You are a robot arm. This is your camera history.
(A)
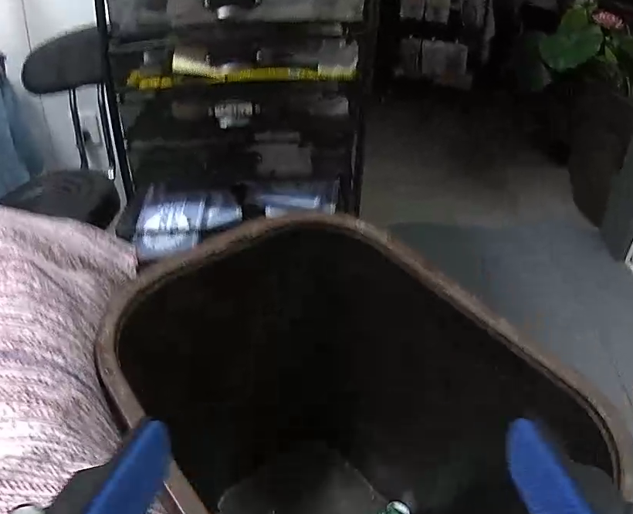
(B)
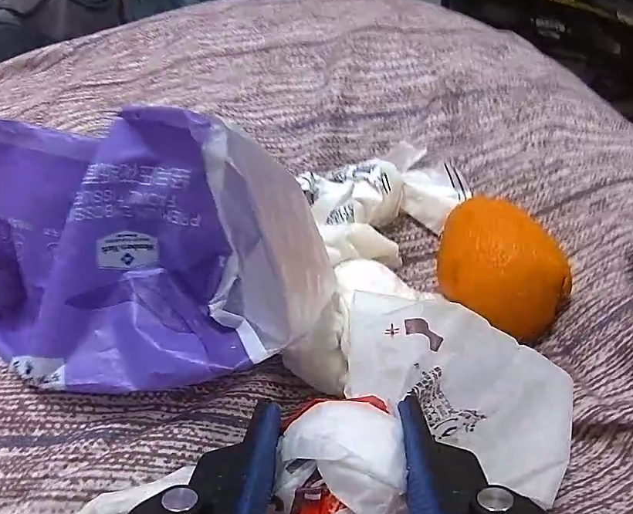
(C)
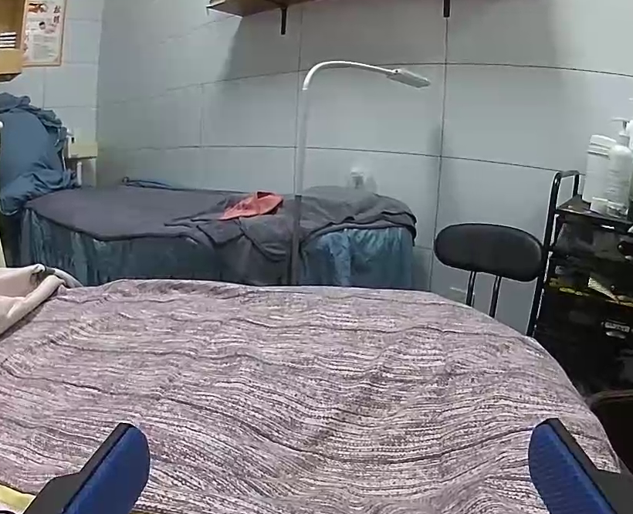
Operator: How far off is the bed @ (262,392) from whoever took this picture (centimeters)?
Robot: 40.5 centimeters.
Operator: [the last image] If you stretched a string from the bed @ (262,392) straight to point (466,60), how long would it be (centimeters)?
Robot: 126.5 centimeters.
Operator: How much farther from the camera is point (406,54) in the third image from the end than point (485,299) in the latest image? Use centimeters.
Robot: 129.4 centimeters.
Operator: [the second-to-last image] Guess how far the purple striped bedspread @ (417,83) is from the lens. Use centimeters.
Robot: 25.7 centimeters.
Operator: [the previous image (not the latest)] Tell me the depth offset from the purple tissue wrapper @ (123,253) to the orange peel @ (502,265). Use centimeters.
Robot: 3.0 centimeters.
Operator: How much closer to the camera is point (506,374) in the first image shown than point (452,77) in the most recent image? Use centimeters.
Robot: 108.3 centimeters.
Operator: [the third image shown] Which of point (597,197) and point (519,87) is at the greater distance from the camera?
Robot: Point (519,87).
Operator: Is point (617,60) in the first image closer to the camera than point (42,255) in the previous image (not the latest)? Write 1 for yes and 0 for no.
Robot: 0
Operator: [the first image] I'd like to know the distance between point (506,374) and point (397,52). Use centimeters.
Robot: 264.6 centimeters.
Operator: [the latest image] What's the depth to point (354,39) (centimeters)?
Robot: 154.6 centimeters.
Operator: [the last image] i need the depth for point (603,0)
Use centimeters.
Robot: 100.9 centimeters.
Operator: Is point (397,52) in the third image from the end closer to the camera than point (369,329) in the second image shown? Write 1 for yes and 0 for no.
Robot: 0
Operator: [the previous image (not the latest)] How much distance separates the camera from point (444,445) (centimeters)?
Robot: 9.3 centimeters.
